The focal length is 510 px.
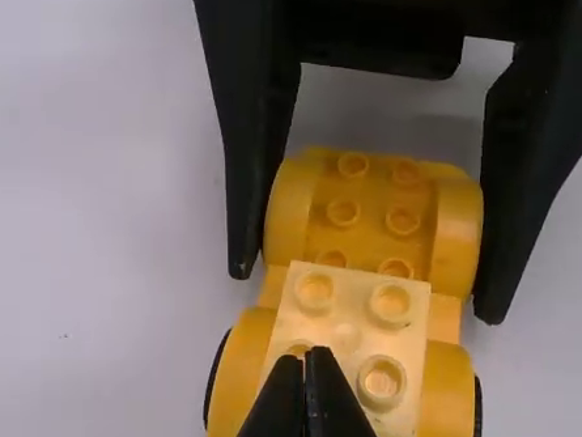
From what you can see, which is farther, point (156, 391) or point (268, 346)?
point (156, 391)

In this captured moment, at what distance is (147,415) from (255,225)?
5.9cm

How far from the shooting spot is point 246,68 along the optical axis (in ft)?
0.39

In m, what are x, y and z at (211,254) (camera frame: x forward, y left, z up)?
(0.161, 0.025, -0.011)

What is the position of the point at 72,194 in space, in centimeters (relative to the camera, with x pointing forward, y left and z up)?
(17.6, 7.5, 0.8)

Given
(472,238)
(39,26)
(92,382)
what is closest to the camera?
(472,238)

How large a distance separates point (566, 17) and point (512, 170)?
1.50 inches

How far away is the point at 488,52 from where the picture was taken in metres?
0.20

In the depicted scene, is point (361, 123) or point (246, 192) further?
point (361, 123)

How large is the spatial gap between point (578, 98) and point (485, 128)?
48mm

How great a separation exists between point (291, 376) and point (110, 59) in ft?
0.57

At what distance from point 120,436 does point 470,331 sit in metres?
0.10

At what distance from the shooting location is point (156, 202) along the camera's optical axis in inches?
6.79

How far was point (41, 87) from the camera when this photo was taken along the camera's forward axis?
0.20 m

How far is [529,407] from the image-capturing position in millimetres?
133

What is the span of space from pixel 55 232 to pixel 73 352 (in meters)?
0.04

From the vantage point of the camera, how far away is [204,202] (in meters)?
0.17

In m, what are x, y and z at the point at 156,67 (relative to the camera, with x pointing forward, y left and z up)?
(0.205, 0.054, 0.061)

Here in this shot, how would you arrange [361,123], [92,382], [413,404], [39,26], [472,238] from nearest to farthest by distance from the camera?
1. [413,404]
2. [472,238]
3. [92,382]
4. [361,123]
5. [39,26]

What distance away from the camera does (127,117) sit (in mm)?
193

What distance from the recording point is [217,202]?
171 mm

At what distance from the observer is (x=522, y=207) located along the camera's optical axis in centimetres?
11.5
